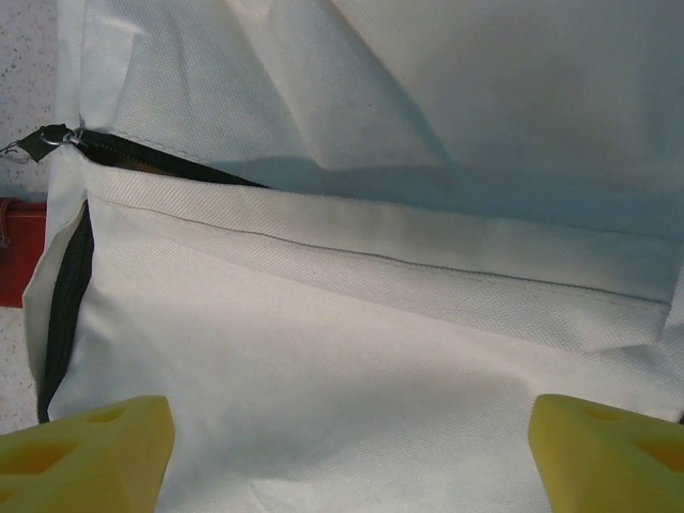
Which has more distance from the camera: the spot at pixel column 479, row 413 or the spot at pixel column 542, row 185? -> The spot at pixel column 479, row 413.
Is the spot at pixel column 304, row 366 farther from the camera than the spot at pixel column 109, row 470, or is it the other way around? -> The spot at pixel column 304, row 366.
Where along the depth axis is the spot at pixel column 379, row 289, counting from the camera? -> About 0.145 m.
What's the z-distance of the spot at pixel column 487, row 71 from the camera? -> About 0.133 m.
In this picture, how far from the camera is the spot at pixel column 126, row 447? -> About 0.077 m.
